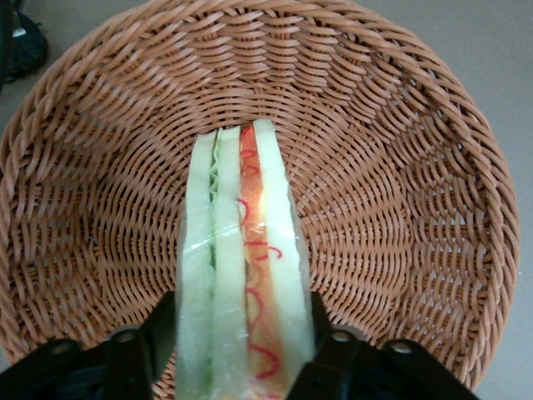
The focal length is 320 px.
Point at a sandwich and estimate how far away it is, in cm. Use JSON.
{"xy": [241, 275], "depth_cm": 13.2}
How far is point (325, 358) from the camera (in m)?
0.10
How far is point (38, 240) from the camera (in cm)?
19.0
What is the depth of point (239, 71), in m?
0.20
